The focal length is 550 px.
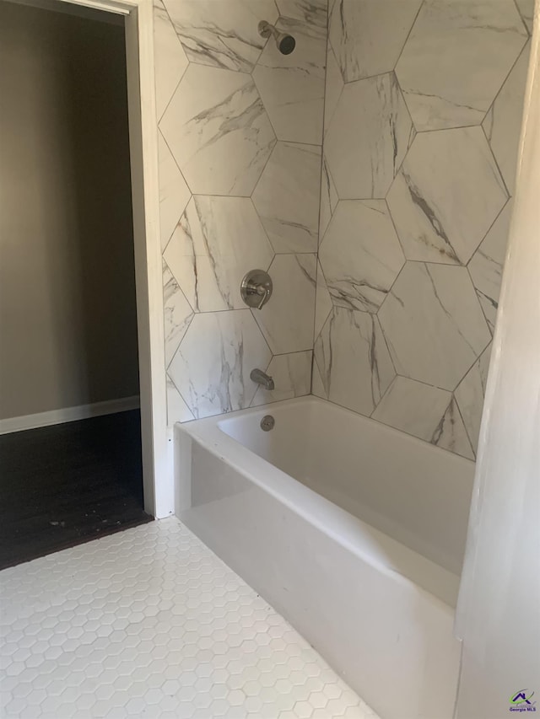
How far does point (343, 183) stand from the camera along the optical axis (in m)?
2.20

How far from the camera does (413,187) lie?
1.91m

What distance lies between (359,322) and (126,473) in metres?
1.27

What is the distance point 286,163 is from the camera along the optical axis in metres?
2.20

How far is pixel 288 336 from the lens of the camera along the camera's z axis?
239cm

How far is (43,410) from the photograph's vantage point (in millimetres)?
3166

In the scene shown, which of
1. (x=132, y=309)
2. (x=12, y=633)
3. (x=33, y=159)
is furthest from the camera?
(x=132, y=309)

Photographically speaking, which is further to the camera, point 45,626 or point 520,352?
point 45,626

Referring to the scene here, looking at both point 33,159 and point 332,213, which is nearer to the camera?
point 332,213

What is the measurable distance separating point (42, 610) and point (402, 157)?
189 centimetres

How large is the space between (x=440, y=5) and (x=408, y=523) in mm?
1732

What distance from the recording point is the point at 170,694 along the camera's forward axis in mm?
1412

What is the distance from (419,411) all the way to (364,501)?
45cm

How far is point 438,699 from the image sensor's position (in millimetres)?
1191

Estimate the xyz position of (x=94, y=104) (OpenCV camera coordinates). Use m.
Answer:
(-0.96, -1.39, 3.02)

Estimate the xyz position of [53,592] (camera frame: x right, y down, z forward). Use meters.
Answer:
(-0.69, 0.74, 1.76)

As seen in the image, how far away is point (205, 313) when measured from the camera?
214 cm

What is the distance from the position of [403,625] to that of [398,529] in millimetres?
802

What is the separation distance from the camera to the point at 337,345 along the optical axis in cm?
235

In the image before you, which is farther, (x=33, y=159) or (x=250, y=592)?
(x=33, y=159)

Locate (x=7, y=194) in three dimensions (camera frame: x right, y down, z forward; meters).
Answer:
(-1.35, -0.85, 2.84)

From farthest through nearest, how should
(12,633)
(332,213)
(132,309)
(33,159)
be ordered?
(132,309) → (33,159) → (332,213) → (12,633)

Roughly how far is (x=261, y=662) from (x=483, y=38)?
1898 millimetres
